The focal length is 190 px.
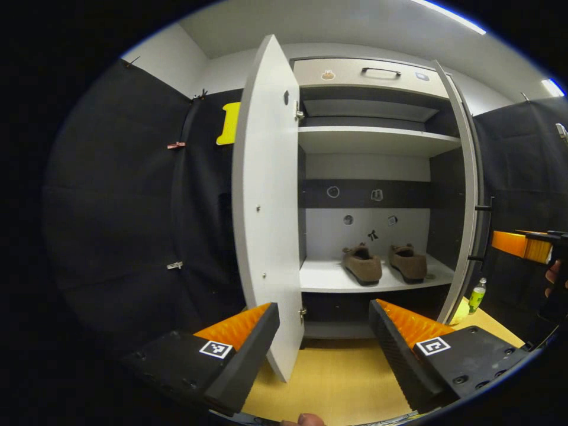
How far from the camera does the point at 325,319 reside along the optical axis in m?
0.520

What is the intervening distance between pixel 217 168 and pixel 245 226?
914mm

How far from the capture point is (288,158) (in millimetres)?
360

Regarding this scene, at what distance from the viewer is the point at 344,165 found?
66.1 centimetres

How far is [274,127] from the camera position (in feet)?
0.890

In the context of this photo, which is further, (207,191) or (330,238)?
(207,191)

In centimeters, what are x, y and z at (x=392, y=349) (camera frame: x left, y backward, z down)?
(-5.6, -6.7, 9.0)

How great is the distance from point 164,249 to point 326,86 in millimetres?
1049

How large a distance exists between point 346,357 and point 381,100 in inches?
37.66

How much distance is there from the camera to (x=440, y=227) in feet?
1.609

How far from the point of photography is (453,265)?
380 mm

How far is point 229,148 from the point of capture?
0.993 meters

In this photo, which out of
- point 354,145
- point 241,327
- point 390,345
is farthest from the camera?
point 354,145

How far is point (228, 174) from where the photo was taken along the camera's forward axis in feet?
3.282

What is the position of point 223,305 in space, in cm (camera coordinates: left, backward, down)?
(39.4, -98.8, 62.4)

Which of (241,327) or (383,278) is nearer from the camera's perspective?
(241,327)

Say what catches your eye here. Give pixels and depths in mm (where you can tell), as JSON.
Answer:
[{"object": "wooden floor", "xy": [328, 384]}, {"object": "shoe cabinet", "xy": [375, 77], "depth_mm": 355}, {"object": "small bottle", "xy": [477, 294]}]

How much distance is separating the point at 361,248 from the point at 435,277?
10.18 inches
